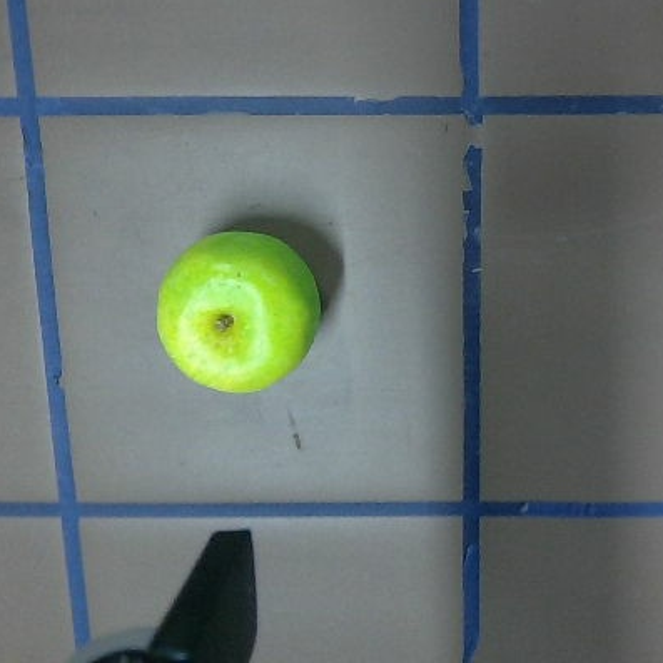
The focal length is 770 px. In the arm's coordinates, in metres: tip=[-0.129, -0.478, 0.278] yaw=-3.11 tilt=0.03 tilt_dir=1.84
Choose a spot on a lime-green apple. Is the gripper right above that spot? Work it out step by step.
Lime-green apple: at (237, 299)
Spot straight below the gripper: (447, 295)
Gap right in the image: about -0.103 m
Gap up in the image: about 0.011 m
Image right, in the arm's axes = (cos(yaw), sin(yaw)) = (cos(-3.11), sin(-3.11)) = (-1.000, -0.032)
Image up, in the arm's axes = (-sin(yaw), cos(yaw)) = (0.032, -1.000)
Move = gap right * image right + gap up * image up = -0.103 * (-1.000, -0.032) + 0.011 * (0.032, -1.000) = (0.103, -0.008) m
New position = tip + move = (-0.129, -0.478) + (0.103, -0.008) = (-0.026, -0.486) m
Distance to move = sqrt(0.103^2 + (-0.008)^2) = 0.103 m
Lined up (within 0.02 m)? 0.103 >= 0.02, so no
